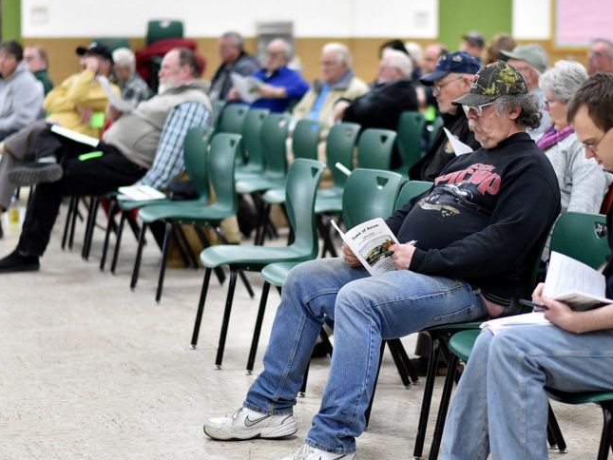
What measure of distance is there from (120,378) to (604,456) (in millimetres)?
2084

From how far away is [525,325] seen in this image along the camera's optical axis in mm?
2287

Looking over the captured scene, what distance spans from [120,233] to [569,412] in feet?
11.1

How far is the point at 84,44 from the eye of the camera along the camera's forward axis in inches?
473

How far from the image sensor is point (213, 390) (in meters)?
3.59

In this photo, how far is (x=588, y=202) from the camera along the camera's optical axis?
3240 millimetres

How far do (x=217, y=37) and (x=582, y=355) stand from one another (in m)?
10.7

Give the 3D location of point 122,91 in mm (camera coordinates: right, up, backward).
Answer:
(-1538, 1156, -8174)

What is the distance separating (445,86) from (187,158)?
2017 millimetres

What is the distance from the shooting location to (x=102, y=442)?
121 inches

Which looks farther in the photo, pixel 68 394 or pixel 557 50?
pixel 557 50

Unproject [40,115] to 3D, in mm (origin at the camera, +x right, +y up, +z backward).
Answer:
(-2133, 921, -7893)

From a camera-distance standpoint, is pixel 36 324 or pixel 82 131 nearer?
pixel 36 324

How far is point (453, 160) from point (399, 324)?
2.23 feet

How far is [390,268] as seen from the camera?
9.83 feet

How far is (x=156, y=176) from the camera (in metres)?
5.56

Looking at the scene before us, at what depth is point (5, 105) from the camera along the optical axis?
25.5 feet

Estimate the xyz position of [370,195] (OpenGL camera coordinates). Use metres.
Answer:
(0.24, 0.13, -3.61)

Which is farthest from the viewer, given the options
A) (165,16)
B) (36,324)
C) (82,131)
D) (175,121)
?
(165,16)

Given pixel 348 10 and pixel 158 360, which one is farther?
pixel 348 10

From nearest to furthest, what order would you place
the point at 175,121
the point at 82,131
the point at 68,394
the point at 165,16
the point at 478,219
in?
the point at 478,219
the point at 68,394
the point at 175,121
the point at 82,131
the point at 165,16

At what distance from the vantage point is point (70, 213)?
683 centimetres

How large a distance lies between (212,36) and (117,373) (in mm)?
9051
